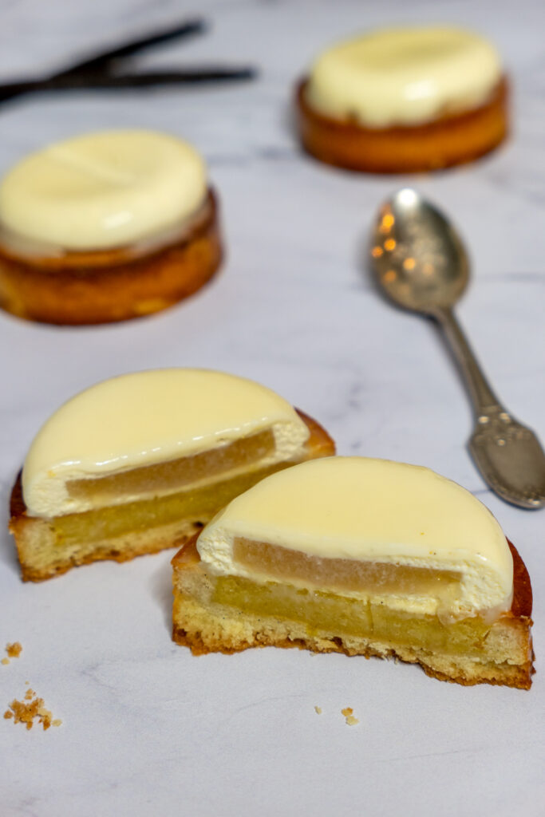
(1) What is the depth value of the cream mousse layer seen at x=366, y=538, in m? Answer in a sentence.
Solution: The camera is 0.326 meters from the cream mousse layer seen at x=366, y=538.
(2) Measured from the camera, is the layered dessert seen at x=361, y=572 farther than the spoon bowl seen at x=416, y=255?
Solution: no
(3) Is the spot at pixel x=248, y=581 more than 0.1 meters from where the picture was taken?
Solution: yes
